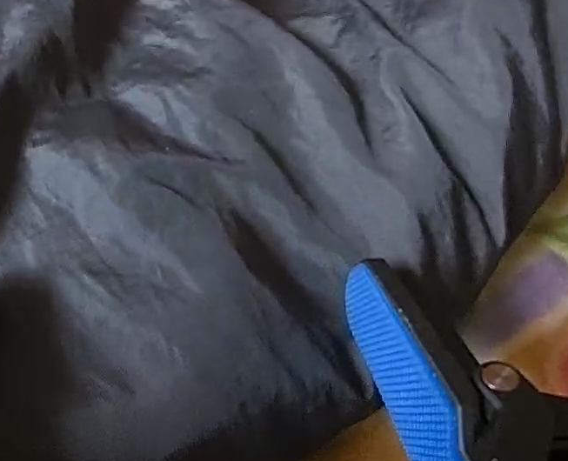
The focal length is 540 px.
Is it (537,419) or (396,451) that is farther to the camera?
(396,451)

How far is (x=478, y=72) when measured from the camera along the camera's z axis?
15.2 centimetres

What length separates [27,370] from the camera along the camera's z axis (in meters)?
0.101

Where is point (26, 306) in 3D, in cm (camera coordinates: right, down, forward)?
(-5.7, 1.9, 11.1)

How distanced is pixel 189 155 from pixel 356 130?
0.047 m

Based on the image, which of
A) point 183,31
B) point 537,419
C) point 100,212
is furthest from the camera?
point 183,31

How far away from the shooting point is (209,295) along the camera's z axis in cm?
11.8

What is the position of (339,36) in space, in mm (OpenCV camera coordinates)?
(21, -65, 175)

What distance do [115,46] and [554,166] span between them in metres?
0.156

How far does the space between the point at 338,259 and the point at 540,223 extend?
10.3 cm

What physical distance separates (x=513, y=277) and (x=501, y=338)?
25mm

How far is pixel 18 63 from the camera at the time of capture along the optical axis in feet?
0.500

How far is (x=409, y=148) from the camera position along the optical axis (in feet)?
0.474

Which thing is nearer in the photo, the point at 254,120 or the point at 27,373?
the point at 27,373

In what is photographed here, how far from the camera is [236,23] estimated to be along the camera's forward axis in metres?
0.174

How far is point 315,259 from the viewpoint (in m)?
0.132

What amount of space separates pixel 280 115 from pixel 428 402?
0.315 ft

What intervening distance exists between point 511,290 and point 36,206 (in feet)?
0.479

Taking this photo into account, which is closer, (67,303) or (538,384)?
(67,303)

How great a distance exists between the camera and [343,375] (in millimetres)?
119

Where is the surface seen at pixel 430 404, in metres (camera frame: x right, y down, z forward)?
(0.025, 0.029, 0.083)

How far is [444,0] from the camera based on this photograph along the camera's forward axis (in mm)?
169

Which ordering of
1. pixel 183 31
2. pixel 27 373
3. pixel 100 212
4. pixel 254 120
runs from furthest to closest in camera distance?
pixel 183 31 → pixel 254 120 → pixel 100 212 → pixel 27 373
